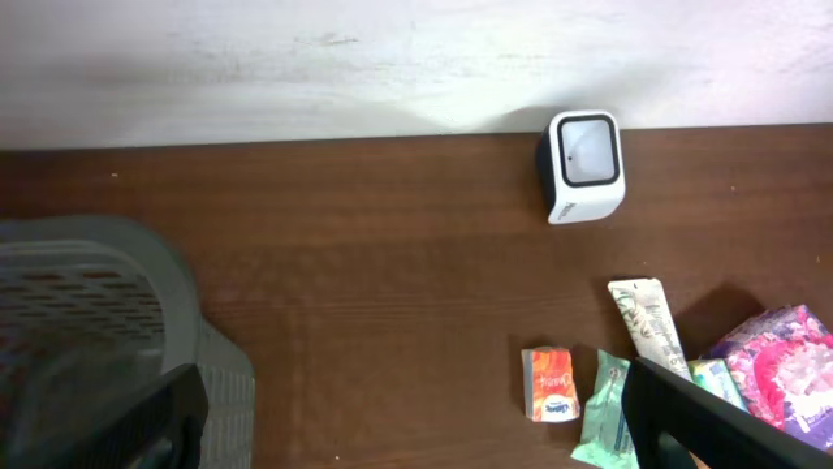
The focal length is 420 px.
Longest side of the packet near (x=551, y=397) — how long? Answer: End to end, the packet near (x=551, y=397) spans about 8cm.
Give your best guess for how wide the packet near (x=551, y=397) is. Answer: The packet near (x=551, y=397) is approximately 5cm in width.
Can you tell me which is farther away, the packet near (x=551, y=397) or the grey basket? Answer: Between the packet near (x=551, y=397) and the grey basket, the one lying at greater depth is the packet.
